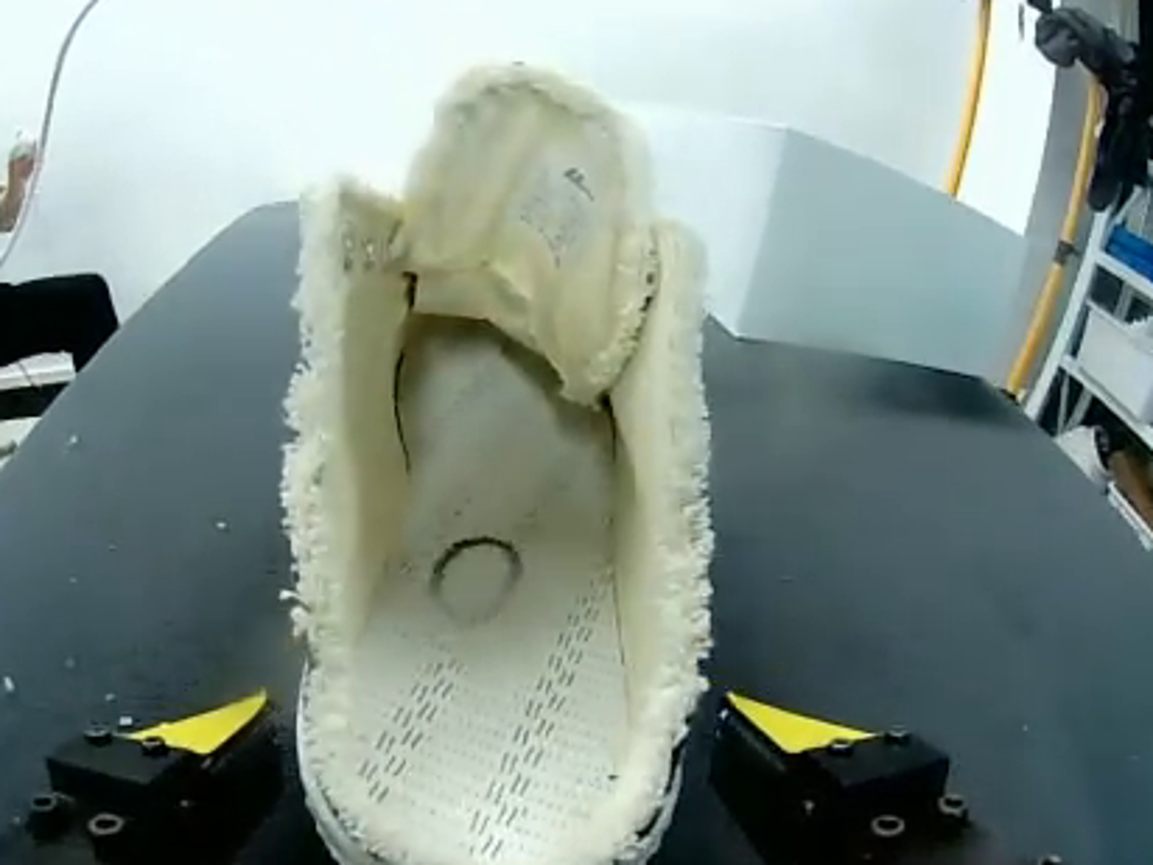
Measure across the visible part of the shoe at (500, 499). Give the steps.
Real size ~ 7.4 cm
Edges: (286, 506), (703, 494)
Apparent size = sqrt((703 - 286)**2 + (506 - 494)**2) = 417 px
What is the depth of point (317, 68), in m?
1.041
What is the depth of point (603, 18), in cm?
104.0
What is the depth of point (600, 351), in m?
0.148
